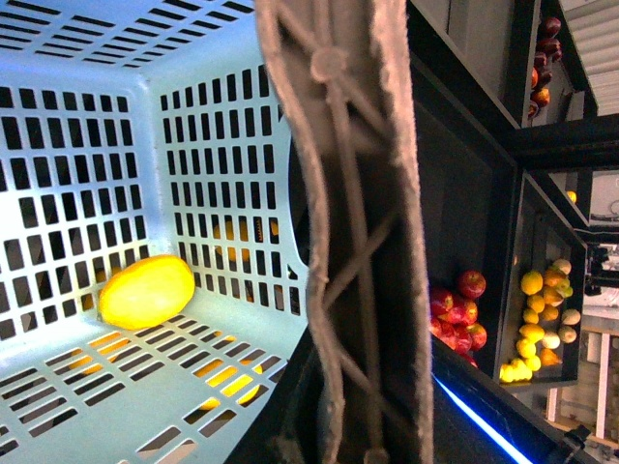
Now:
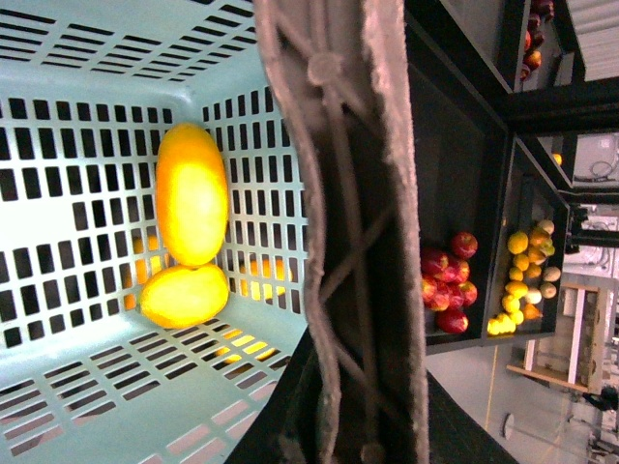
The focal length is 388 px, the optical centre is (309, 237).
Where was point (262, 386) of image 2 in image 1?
hidden
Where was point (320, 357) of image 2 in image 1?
on the gripper
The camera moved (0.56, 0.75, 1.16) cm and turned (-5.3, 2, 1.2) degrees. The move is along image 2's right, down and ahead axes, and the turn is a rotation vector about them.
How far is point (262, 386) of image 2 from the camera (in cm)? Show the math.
In image 1: hidden, so can't triangulate
Estimated depth ~ 25.8 cm
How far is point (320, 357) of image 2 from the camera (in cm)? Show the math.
In image 1: it moves with the camera, so can't triangulate
Estimated depth ~ 7.0 cm
